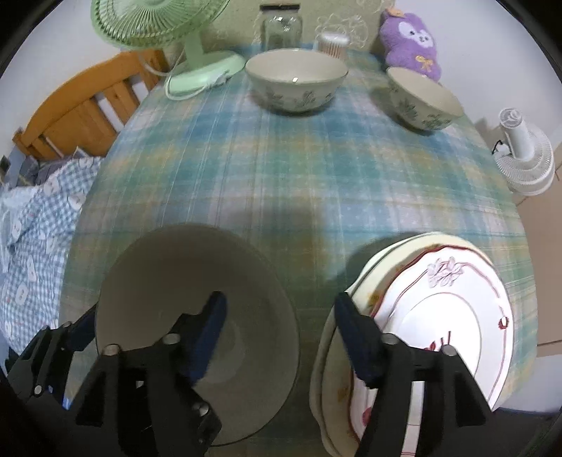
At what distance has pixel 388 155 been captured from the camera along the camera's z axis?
22.5 cm

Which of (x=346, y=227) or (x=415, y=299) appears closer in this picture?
(x=415, y=299)

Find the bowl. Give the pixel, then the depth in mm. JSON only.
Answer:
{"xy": [168, 281], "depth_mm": 137}

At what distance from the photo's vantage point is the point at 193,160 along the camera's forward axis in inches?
8.89

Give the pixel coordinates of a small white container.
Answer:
(332, 44)

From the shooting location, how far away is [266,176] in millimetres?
212

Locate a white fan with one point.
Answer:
(523, 158)

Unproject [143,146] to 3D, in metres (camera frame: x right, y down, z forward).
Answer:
(-0.195, -0.135, 0.245)

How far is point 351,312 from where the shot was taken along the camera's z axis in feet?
0.311

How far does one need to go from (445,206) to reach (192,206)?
0.926ft

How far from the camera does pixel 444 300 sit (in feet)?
0.432

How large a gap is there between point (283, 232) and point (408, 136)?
0.233 m

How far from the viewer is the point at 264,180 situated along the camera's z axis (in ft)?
0.692

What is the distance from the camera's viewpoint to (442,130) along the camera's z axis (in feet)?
0.831

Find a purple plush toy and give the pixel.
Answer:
[411,42]

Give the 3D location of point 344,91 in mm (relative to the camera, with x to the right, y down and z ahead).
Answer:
(105, -243, 280)

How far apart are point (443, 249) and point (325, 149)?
0.539 ft

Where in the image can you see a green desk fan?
(197,52)

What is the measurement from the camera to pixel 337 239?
18.6 centimetres

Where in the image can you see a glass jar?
(281, 27)

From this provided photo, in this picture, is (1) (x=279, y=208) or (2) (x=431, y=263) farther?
(1) (x=279, y=208)

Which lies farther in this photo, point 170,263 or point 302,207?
point 302,207

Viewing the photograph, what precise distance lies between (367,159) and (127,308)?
269 mm
